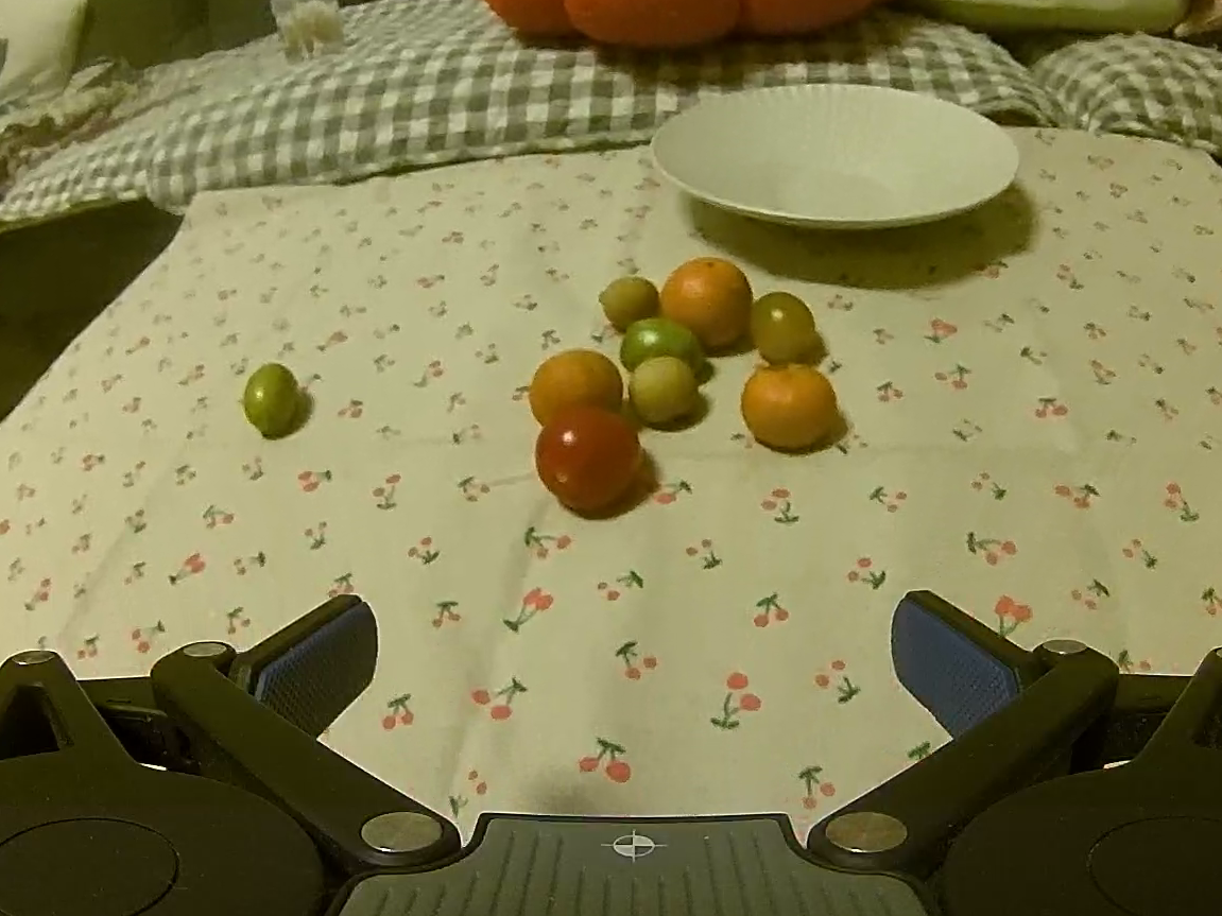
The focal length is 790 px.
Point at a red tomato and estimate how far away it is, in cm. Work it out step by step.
Pixel: (590, 449)
Endpoints: (553, 494), (624, 418)
Size in the image = sqrt((624 - 553)^2 + (494 - 418)^2) = 104 px
Physical size ≈ 3.7 cm
Distance = focal length * physical size / size in the image = 790 * 3.7 / 104 = 28.1 cm
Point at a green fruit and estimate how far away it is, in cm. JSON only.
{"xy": [272, 392], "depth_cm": 34.7}
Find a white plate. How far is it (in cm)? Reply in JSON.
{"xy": [808, 153], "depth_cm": 49.3}
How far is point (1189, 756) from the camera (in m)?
0.06
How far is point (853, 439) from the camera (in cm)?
29.9
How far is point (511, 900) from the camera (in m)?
0.05
